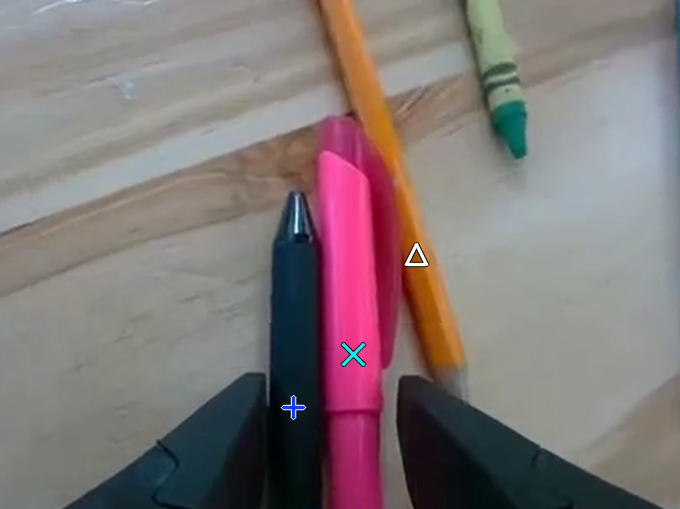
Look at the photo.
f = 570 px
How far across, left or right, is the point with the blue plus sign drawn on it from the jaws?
0.9 cm to the left
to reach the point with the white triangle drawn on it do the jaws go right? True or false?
true
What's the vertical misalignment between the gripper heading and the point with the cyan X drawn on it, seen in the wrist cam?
1.6 cm up
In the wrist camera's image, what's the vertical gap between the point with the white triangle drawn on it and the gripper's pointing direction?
2.9 cm up
